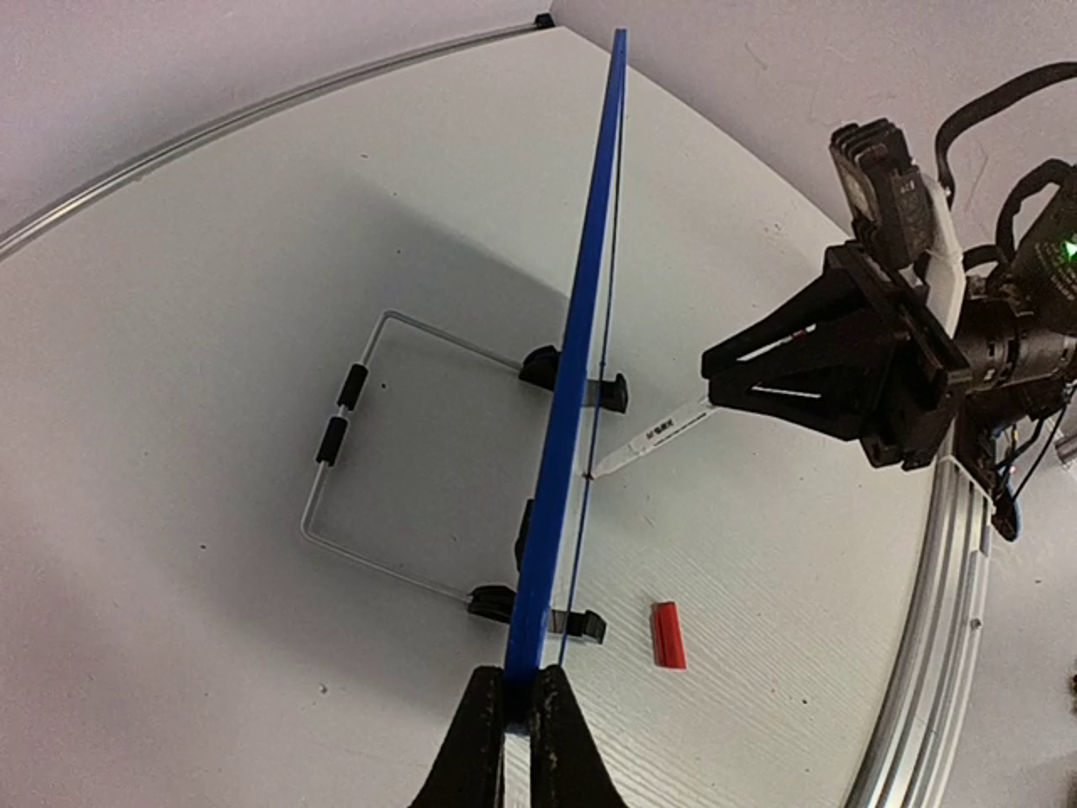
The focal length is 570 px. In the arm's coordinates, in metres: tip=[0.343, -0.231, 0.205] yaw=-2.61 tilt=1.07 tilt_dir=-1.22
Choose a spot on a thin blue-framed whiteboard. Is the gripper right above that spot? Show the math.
Thin blue-framed whiteboard: pixel (562, 430)
Where the gripper would land: (401, 711)
Error right in the picture ≈ 0.004 m
Error up in the picture ≈ 0.045 m
Picture right, in the arm's axes = (cos(yaw), sin(yaw)) = (cos(-2.61), sin(-2.61)) = (-0.862, -0.507)
Picture up, in the arm's axes = (-sin(yaw), cos(yaw)) = (0.507, -0.862)
Move = error right × picture right + error up × picture up = 0.004 × (-0.862, -0.507) + 0.045 × (0.507, -0.862) = (0.019, -0.041) m
New position = tip + move = (0.343, -0.231) + (0.019, -0.041) = (0.362, -0.272) m
Distance to move = √(0.019² + (-0.041)²) = 0.045 m
Lined up (within 0.02 m)? 0.045 ≥ 0.02, so no
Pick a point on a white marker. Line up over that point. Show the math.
White marker: pixel (690, 413)
Where the gripper would land: (401, 711)
Error right in the picture ≈ 0.108 m
Error up in the picture ≈ 0.127 m
Picture right, in the arm's axes = (cos(yaw), sin(yaw)) = (cos(-2.61), sin(-2.61)) = (-0.862, -0.507)
Picture up, in the arm's axes = (-sin(yaw), cos(yaw)) = (0.507, -0.862)
Move = error right × picture right + error up × picture up = 0.108 × (-0.862, -0.507) + 0.127 × (0.507, -0.862) = (-0.029, -0.164) m
New position = tip + move = (0.343, -0.231) + (-0.029, -0.164) = (0.314, -0.395) m
Distance to move = √((-0.029)² + (-0.164)²) = 0.167 m
Lined up already (within 0.02 m)? 0.167 ≥ 0.02, so no
